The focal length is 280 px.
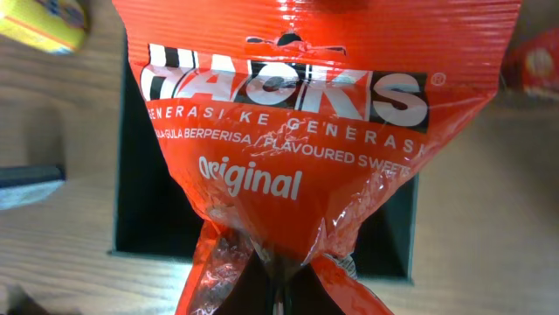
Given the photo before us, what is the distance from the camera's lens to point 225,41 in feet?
0.268

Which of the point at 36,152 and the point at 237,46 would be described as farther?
the point at 36,152

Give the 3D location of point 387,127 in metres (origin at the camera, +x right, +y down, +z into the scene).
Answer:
(0.030, -0.008, 0.077)

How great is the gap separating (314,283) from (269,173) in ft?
0.097

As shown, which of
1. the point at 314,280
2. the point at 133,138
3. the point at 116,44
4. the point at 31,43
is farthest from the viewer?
the point at 116,44

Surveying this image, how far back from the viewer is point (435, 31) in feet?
0.234

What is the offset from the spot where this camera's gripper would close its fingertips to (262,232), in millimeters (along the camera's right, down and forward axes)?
(-4, -15, -20)

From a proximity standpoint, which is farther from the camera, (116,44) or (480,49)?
(116,44)

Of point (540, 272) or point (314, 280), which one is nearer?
point (314, 280)

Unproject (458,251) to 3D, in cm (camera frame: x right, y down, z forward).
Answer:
(15.9, 8.3, 24.5)

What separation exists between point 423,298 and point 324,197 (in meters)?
0.239

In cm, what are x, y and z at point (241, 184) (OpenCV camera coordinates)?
(-1.0, 0.8, 7.8)

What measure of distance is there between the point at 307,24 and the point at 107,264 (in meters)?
0.295

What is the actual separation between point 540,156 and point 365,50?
25.9 cm

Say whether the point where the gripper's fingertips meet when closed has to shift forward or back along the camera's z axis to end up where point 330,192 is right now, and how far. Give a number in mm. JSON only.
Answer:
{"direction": "back", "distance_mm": 20}

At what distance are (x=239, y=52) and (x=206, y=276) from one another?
0.071 metres

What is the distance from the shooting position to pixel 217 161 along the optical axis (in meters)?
0.080

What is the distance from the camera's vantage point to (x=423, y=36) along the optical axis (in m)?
0.072

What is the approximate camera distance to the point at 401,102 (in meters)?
0.077

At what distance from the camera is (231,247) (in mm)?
87

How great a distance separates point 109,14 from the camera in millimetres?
265

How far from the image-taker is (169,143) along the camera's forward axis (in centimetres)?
8.7

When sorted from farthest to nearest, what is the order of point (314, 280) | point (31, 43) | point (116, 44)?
point (116, 44), point (31, 43), point (314, 280)

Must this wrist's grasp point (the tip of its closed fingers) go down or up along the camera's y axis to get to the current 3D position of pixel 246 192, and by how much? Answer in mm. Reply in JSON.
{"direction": "up", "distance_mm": 25}

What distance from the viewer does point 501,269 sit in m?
0.243

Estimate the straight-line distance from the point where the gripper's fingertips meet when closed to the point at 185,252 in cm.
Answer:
12.5

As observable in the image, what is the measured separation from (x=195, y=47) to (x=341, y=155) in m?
0.053
